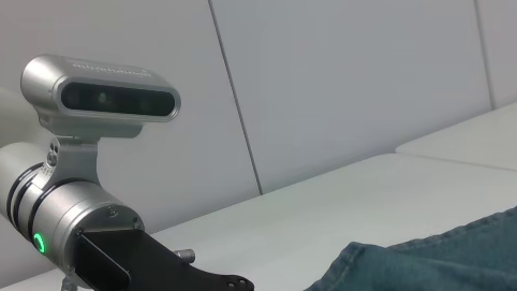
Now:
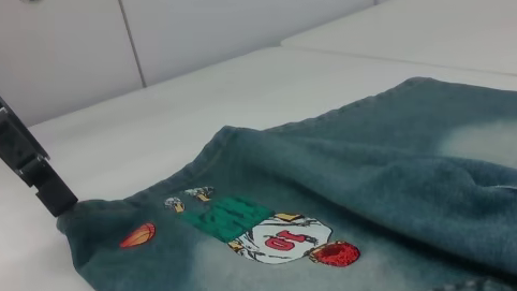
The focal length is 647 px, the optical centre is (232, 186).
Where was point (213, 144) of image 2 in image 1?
[340, 261]
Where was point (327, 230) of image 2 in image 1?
out of view
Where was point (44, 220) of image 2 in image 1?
out of view
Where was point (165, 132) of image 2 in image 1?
[286, 243]
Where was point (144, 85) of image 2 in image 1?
[261, 191]
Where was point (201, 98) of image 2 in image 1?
[319, 207]
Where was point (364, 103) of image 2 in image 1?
[492, 220]
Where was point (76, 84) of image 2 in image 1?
[198, 192]
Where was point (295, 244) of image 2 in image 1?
out of view
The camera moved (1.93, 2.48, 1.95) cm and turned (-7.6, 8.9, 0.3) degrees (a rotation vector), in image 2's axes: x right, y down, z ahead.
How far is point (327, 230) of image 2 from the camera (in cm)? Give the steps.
Match in image 1: out of view, so can't triangulate
Estimated depth ≈ 39.7 cm
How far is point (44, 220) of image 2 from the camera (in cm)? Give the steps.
Match in image 1: out of view, so can't triangulate
Estimated depth ≈ 52.9 cm
